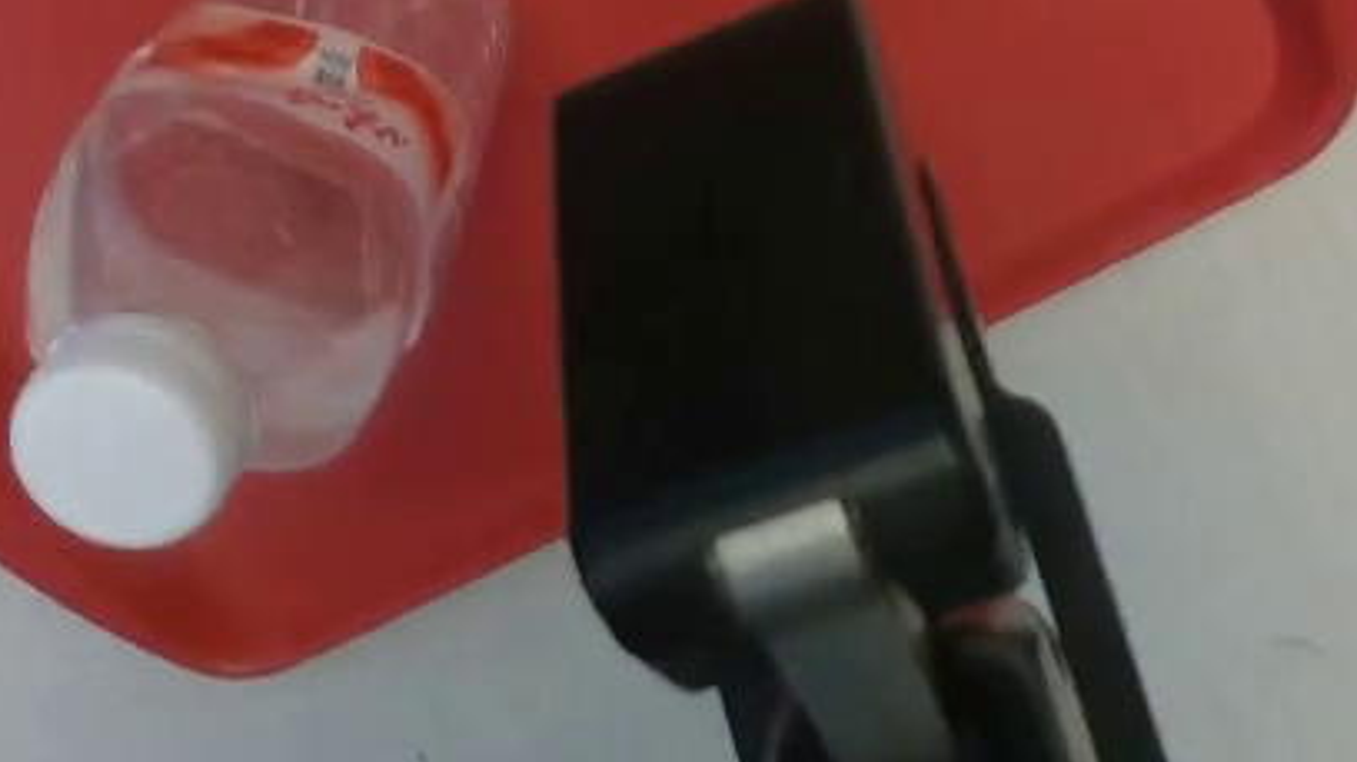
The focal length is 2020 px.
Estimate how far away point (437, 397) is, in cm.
53.8
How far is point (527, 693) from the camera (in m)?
0.595
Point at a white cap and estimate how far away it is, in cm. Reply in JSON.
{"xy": [131, 424], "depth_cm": 29.4}
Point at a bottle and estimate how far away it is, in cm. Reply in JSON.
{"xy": [251, 214], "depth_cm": 33.0}
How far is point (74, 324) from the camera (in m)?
0.315
